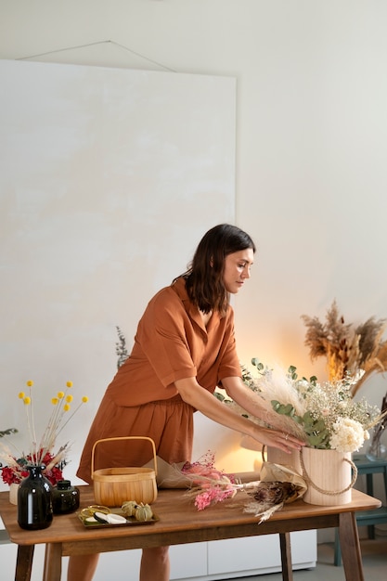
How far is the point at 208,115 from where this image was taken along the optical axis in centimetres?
411

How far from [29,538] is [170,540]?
1.32ft

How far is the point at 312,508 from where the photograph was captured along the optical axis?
7.73ft

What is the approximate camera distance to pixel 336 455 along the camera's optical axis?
235cm

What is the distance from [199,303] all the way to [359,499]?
864 millimetres

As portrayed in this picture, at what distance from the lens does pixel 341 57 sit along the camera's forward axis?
174 inches

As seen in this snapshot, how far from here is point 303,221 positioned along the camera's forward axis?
4367 mm

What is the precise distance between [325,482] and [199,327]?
28.6 inches

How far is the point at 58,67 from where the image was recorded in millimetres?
3861

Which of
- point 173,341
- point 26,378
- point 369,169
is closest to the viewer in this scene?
point 173,341

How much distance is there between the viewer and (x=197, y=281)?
9.07ft

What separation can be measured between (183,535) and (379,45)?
3349 mm

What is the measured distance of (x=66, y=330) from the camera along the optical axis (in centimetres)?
390

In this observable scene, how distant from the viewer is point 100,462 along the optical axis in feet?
9.06

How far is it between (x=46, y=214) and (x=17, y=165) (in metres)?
0.28

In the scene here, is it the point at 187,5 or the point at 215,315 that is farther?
the point at 187,5

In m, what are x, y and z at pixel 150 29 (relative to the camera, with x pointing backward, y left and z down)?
(-4.05, 0.23, -1.38)

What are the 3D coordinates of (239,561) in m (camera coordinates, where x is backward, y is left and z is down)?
(-3.94, -0.24, 1.39)

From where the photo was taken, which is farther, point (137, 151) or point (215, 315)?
point (137, 151)

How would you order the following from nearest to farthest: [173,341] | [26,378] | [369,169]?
[173,341] → [26,378] → [369,169]

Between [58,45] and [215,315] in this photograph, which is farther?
[58,45]

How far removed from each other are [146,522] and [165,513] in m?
0.12

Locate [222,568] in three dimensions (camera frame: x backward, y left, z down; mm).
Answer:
(-3900, -147, 1416)
